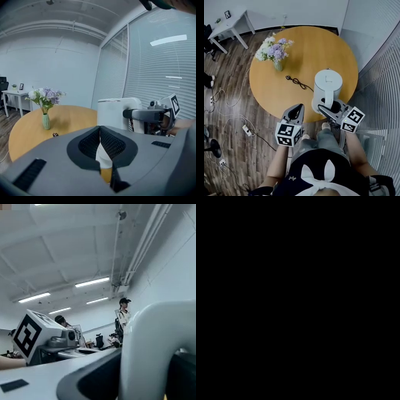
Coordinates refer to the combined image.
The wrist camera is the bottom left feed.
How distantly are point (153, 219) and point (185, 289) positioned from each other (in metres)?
1.615

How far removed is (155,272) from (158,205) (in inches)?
79.28

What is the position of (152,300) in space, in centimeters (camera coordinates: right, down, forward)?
(187.4, -2.7, 375.1)

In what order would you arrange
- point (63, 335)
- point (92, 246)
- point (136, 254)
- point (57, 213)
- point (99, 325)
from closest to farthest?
1. point (63, 335)
2. point (57, 213)
3. point (136, 254)
4. point (92, 246)
5. point (99, 325)

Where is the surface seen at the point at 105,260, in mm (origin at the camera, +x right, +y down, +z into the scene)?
(223, -1519, 4202)

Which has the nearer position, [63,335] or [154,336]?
[154,336]

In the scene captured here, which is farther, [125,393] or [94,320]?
[94,320]

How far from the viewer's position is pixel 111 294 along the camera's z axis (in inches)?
232.47

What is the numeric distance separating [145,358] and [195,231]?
2363mm

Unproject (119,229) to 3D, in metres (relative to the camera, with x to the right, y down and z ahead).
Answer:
(0.476, -2.031, 2.906)

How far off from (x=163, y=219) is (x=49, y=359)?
2562 millimetres

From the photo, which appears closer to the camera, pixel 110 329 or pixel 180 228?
pixel 180 228

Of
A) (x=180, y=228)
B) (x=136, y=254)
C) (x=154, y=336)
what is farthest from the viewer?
(x=136, y=254)

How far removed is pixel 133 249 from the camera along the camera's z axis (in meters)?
3.481

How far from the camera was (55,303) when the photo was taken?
20.419 feet

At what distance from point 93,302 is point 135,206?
472.7 centimetres

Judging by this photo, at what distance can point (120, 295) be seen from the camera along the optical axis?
236.20 inches

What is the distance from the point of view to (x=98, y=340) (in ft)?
19.155

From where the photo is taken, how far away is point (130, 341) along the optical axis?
0.075 meters

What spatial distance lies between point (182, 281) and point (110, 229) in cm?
242.5

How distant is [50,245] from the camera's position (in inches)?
127.45

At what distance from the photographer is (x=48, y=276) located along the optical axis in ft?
14.727

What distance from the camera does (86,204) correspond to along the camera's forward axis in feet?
7.328
